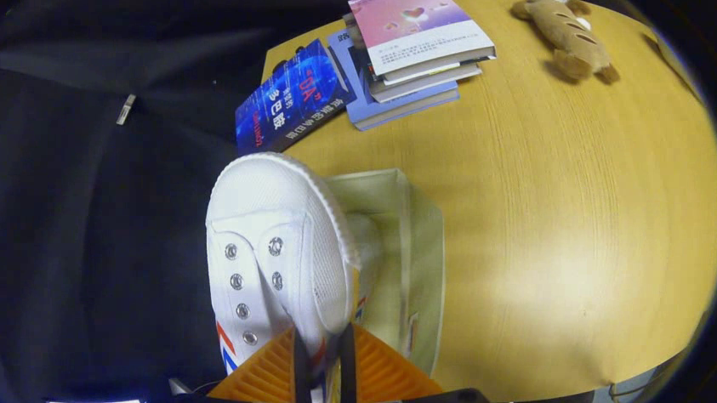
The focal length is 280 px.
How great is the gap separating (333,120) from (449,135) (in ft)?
0.667

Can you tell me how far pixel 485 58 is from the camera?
28.5 cm

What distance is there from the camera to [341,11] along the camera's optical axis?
1.793 feet

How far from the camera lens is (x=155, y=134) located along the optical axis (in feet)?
2.329

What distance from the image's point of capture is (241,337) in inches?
5.11

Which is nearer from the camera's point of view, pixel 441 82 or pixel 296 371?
pixel 296 371

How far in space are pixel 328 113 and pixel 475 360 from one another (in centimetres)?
46.9

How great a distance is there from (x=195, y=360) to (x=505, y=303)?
36.94 inches

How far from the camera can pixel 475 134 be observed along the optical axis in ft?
1.151

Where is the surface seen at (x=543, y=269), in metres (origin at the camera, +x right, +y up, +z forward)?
(0.231, -0.089, 0.278)

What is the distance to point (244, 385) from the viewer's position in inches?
2.95

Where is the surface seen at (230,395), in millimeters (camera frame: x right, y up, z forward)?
(-43, -78, 66)

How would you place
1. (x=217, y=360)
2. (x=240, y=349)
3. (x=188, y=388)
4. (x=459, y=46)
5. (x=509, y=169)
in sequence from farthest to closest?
(x=217, y=360), (x=188, y=388), (x=509, y=169), (x=459, y=46), (x=240, y=349)

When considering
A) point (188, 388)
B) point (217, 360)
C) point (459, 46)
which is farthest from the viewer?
point (217, 360)

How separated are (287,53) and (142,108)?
535 mm

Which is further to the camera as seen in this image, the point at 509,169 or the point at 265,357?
the point at 509,169

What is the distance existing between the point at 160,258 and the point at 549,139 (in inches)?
38.43

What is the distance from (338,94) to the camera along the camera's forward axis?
392 mm

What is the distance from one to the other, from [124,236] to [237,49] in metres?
0.720

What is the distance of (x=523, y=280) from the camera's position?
289 millimetres

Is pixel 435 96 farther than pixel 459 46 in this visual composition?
Yes

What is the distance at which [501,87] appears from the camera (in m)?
0.338

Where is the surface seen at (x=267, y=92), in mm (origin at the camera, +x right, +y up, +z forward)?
(-177, 257, 504)
